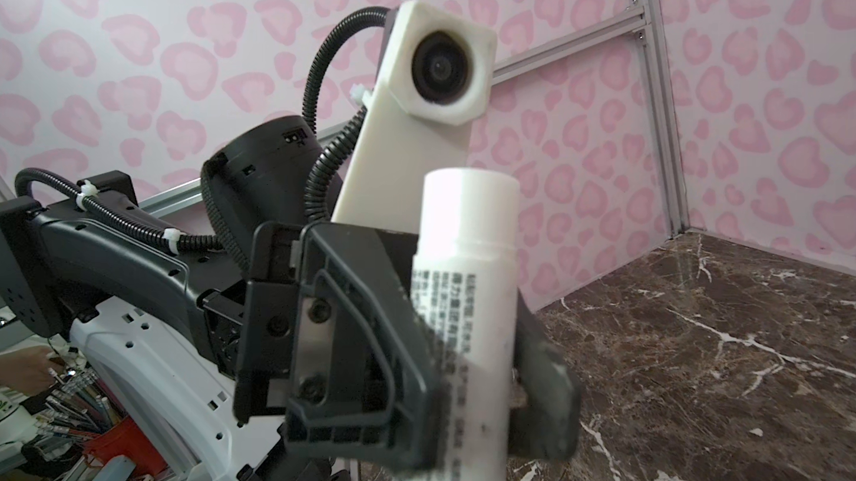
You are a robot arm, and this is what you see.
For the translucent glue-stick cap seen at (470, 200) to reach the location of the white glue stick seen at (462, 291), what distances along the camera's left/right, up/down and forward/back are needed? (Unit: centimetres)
Left 0.2 centimeters / down 1.8 centimeters / back 0.3 centimeters.
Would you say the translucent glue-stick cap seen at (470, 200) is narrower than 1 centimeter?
No.
